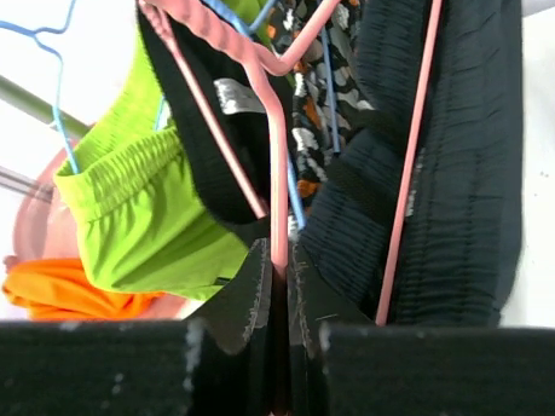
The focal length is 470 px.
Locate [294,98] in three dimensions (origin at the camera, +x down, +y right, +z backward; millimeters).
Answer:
(-74, 10, -315)

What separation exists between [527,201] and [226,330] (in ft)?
1.913

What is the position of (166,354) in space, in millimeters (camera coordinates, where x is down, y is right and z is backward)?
(13, -10, -40)

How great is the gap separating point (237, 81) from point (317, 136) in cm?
11.7

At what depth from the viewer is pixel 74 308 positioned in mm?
776

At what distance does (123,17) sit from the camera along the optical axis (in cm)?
60.2

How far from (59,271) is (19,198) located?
33.1cm

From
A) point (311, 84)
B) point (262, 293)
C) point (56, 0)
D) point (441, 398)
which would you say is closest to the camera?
point (441, 398)

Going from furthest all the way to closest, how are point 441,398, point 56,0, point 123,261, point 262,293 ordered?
1. point 56,0
2. point 123,261
3. point 262,293
4. point 441,398

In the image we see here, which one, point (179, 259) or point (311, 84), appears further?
point (179, 259)

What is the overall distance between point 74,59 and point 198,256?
0.372 m

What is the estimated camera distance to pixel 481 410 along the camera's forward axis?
1.23 inches

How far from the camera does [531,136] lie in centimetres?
59.3

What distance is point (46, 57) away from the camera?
664mm

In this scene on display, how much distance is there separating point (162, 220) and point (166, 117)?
10.1 centimetres

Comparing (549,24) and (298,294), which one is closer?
(298,294)

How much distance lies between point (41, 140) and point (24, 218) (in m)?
0.151

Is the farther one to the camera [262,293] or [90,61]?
[90,61]

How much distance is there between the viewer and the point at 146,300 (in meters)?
0.765

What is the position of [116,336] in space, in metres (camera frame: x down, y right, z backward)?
(0.010, -0.012, -0.036)

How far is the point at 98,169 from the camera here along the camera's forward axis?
40.2 centimetres

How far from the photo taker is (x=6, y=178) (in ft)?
3.229

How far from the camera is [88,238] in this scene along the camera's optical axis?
1.346 ft
